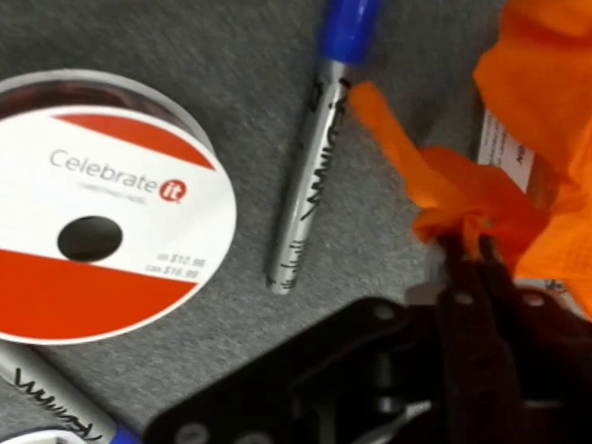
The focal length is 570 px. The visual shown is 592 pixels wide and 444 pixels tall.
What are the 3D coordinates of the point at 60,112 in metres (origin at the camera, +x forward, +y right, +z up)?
(0.178, -0.069, 0.032)

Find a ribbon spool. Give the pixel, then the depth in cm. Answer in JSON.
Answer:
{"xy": [70, 219], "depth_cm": 20.1}

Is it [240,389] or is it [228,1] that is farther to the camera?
[228,1]

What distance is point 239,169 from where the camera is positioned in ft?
0.800

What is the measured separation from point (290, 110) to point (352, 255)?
100mm

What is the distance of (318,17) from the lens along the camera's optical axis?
0.214 metres

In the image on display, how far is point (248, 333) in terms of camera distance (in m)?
0.311

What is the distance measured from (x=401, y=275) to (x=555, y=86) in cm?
18.8

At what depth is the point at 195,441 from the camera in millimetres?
87

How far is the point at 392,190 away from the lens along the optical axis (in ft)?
0.936

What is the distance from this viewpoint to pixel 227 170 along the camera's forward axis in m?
0.242

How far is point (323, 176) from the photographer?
0.796 feet

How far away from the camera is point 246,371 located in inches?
4.05

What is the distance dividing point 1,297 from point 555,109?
19.1 cm

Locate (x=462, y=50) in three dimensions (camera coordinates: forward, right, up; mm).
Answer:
(246, 74, 77)

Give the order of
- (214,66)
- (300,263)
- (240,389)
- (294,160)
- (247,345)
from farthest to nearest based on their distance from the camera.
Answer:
(247,345), (300,263), (294,160), (214,66), (240,389)

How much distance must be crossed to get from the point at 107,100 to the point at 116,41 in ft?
0.078

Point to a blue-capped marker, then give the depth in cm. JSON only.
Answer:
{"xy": [315, 163], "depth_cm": 23.6}

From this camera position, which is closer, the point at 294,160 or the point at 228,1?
the point at 228,1
